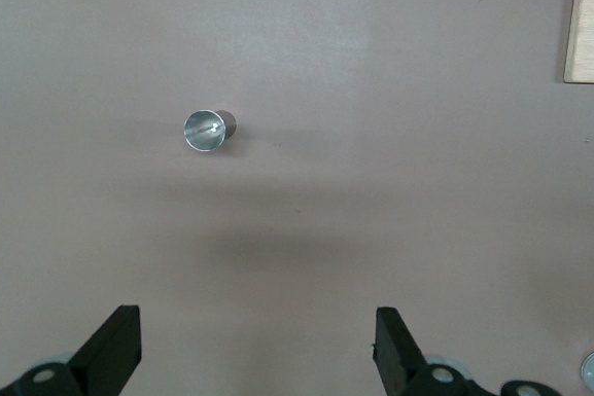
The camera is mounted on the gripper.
The lateral offset of the steel jigger from the gripper fingertips is 8 cm to the left.
